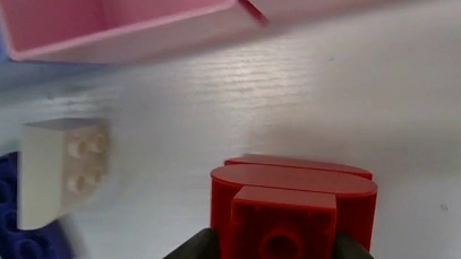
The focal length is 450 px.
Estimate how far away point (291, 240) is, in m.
0.135
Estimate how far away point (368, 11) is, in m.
0.191
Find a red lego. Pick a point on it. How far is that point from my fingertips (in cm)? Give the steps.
Where the fingertips would meet: at (273, 241), depth ~ 14.9 cm
Red lego: at (279, 209), depth ~ 13.3 cm
Forward = object depth - fingertip depth = 13.3 - 14.9 = -1.6 cm
Right of the fingertips ~ 0.2 cm
Down from the fingertips ~ -1.2 cm
Straight-line distance = sqrt(forward**2 + right**2 + down**2) = sqrt((-1.6)**2 + 0.2**2 + (-1.2)**2) = 2.0 cm
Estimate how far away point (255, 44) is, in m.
0.198
